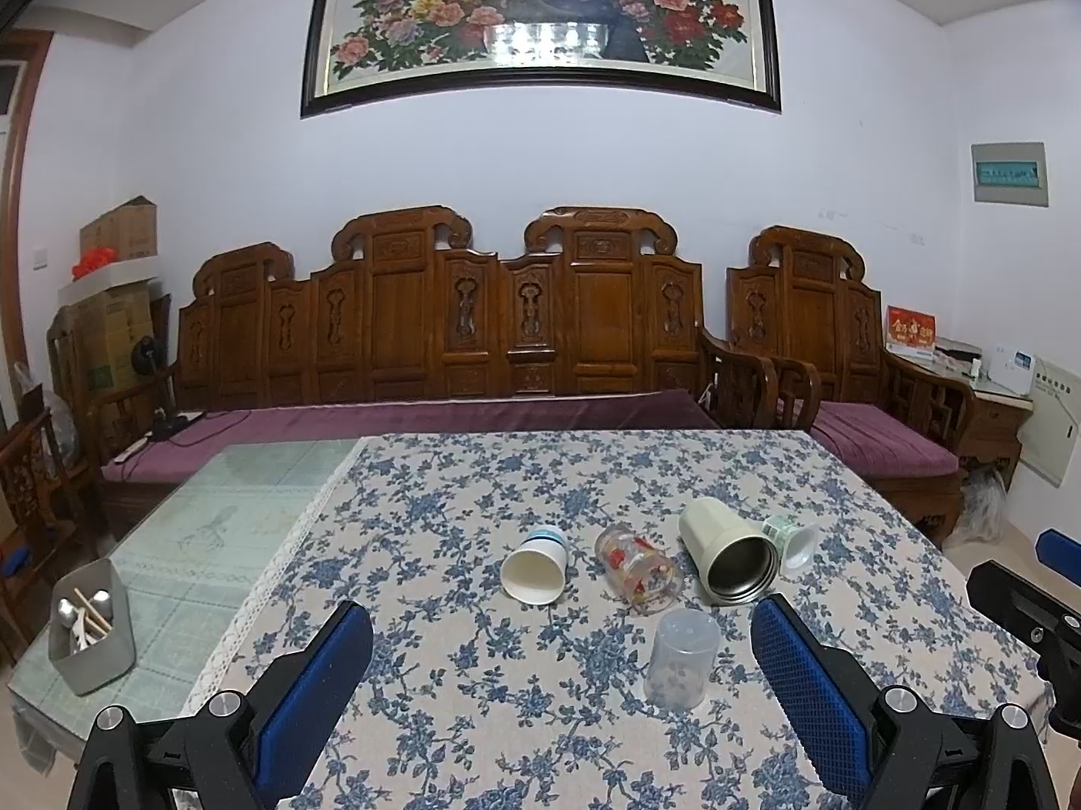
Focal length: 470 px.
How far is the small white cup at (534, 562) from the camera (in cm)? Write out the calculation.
True size ≈ 9.1 cm
Endpoints: (529, 604), (540, 525)
Apparent size = sqrt((540 - 529)^2 + (604 - 525)^2) = 80 px
Distance from the camera = focal length * true size / apparent size = 470 * 9.1 / 80 = 53.5 cm
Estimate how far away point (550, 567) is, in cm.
49.6
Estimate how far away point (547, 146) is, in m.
1.36
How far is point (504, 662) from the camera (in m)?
0.43
